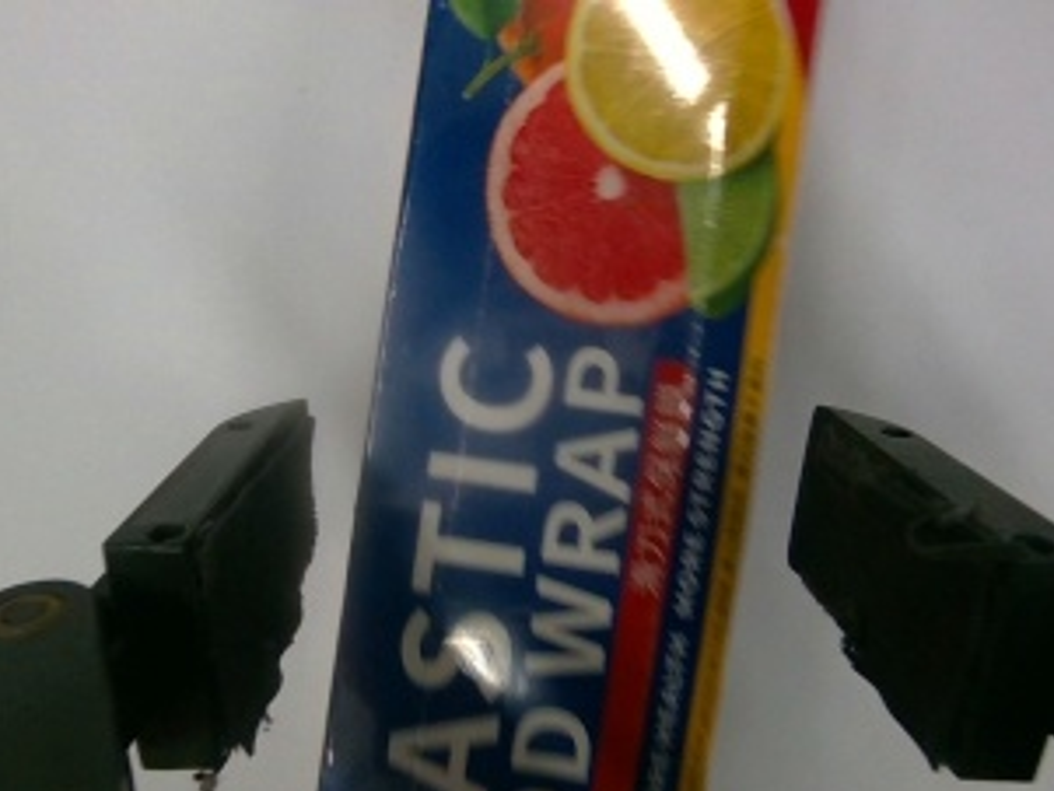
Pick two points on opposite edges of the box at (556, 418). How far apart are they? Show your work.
Real span: about 4.8 cm
Edge pixels: (377, 393), (755, 447)
Apparent span = sqrt((755 - 377)^2 + (447 - 393)^2) = 382 px
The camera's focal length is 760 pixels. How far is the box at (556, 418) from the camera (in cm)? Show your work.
Depth = focal length * real span / apparent span = 760 * 4.8 / 382 = 9.5 cm
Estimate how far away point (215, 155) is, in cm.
14.6
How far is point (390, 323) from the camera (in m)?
0.096
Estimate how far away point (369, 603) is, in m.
0.097
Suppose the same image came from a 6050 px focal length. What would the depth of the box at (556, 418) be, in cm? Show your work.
Depth = focal length * real span / apparent span = 6050 * 4.8 / 382 = 76.0 cm
